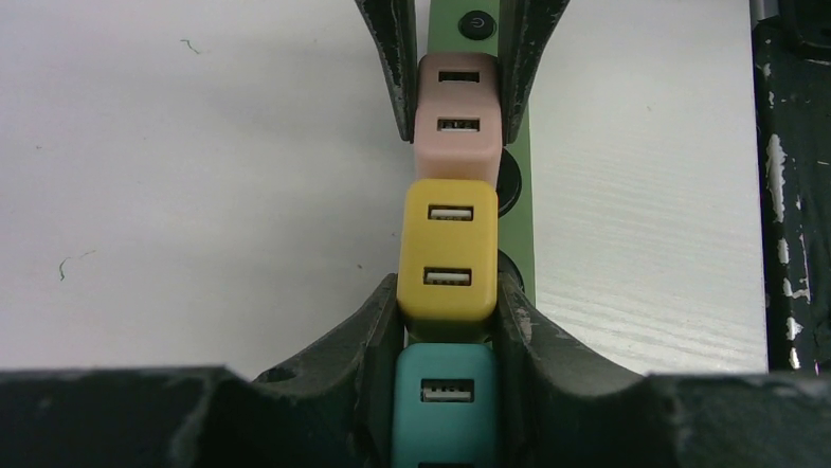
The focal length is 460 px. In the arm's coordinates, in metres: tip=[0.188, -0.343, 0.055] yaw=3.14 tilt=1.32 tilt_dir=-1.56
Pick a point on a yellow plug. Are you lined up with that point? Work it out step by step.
Yellow plug: pixel (447, 247)
Going straight down, the gripper lands at: (450, 283)
Offset right in the picture: about 0.002 m
Offset up in the picture: about 0.000 m
Picture right, in the arm's axes = (cos(yaw), sin(yaw)) = (cos(3.14), sin(3.14)) = (-1.000, 0.002)
Picture up, in the arm's axes = (-sin(yaw), cos(yaw)) = (-0.002, -1.000)
Move = offset right * picture right + offset up * picture up = 0.002 * (-1.000, 0.002) + 0.000 * (-0.002, -1.000) = (-0.002, 0.000) m
Goal = tip + move = (0.188, -0.343) + (-0.002, 0.000) = (0.186, -0.343) m
Length of the move = sqrt((-0.002)^2 + 0.000^2) = 0.002 m
Lined up (within 0.02 m)? 0.002 < 0.02, so yes
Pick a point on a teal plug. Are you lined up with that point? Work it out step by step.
Teal plug: pixel (445, 405)
Going straight down, the gripper lands at: (450, 283)
Offset right in the picture: about 0.002 m
Offset up in the picture: about -0.039 m
Picture right, in the arm's axes = (cos(yaw), sin(yaw)) = (cos(3.14), sin(3.14)) = (-1.000, 0.002)
Picture up, in the arm's axes = (-sin(yaw), cos(yaw)) = (-0.002, -1.000)
Move = offset right * picture right + offset up * picture up = 0.002 * (-1.000, 0.002) + (-0.039) * (-0.002, -1.000) = (-0.002, 0.039) m
Goal = tip + move = (0.188, -0.343) + (-0.002, 0.039) = (0.186, -0.304) m
Length of the move = sqrt((-0.002)^2 + 0.039^2) = 0.039 m
Lined up (within 0.02 m)? 0.039 >= 0.02, so no
